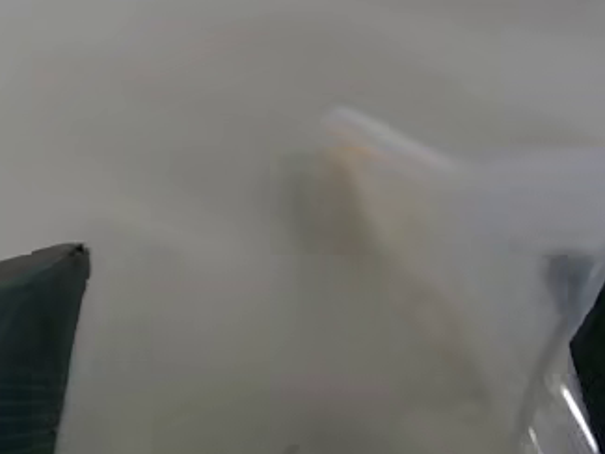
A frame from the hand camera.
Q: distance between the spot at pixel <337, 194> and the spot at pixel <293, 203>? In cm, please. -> 0.9 centimetres.
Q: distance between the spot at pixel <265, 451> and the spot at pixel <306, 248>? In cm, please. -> 4.0 centimetres.
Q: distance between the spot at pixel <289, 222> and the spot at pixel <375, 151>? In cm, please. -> 2.4 centimetres.
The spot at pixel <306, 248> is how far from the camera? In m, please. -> 0.127 metres.
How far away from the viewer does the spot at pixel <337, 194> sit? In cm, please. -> 13.5 centimetres.
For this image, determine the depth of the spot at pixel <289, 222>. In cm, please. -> 13.0 centimetres.
